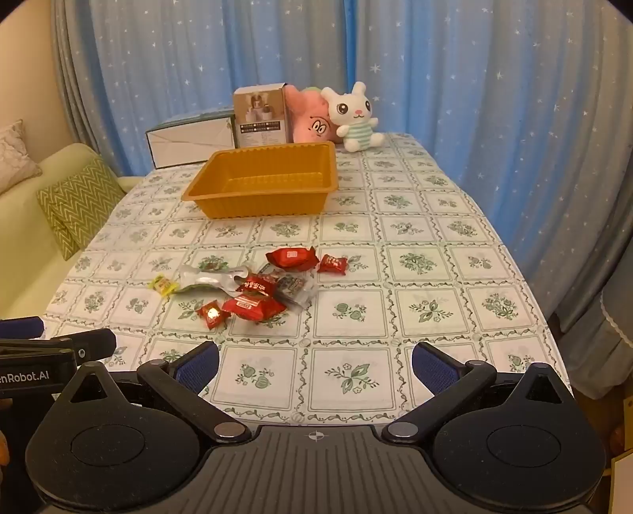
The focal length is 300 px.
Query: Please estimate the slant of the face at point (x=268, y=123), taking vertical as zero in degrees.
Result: About 1°.
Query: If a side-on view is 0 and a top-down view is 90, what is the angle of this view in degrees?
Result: About 41°.
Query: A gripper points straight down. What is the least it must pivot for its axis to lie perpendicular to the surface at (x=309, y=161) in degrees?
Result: About 81°.
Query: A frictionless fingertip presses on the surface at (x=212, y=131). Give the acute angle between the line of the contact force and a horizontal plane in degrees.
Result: About 3°.
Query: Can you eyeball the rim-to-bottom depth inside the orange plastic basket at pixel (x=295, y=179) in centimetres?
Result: About 6 centimeters.
